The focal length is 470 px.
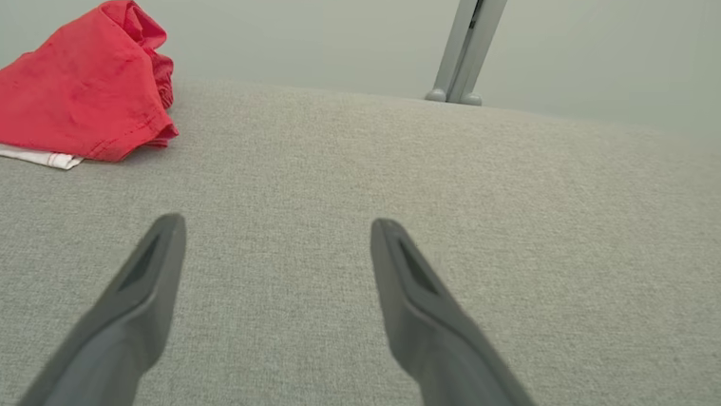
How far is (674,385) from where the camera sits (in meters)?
0.290

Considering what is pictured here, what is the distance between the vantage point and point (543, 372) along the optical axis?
0.900 feet

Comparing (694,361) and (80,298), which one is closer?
(80,298)

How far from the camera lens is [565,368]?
28.0 cm

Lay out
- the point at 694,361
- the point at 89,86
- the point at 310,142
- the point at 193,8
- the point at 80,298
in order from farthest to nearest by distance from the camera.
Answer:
the point at 193,8 > the point at 310,142 > the point at 89,86 > the point at 694,361 > the point at 80,298

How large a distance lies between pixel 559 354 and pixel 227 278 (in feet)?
0.639

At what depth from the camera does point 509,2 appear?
34.50 inches

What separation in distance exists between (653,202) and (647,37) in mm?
641

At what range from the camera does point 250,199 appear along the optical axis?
0.329 metres

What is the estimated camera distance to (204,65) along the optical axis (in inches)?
33.19

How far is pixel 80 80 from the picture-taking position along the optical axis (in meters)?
0.332

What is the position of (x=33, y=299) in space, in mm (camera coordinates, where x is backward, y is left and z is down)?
(-227, 181, 55)

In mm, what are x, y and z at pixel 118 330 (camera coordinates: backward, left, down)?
(-69, 39, 21)

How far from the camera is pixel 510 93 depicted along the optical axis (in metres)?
0.978

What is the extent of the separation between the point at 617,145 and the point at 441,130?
19.5cm

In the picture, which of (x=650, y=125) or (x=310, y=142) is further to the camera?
(x=650, y=125)

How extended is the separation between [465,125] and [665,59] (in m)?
0.666

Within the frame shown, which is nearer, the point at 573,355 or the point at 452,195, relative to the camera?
the point at 573,355

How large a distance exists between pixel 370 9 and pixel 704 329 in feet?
2.263

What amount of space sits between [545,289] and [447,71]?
0.688m

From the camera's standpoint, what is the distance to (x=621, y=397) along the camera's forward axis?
0.904 feet

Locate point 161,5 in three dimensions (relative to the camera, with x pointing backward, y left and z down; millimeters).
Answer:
(-764, 348, -352)

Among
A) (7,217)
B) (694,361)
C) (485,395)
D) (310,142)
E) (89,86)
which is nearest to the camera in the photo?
(485,395)
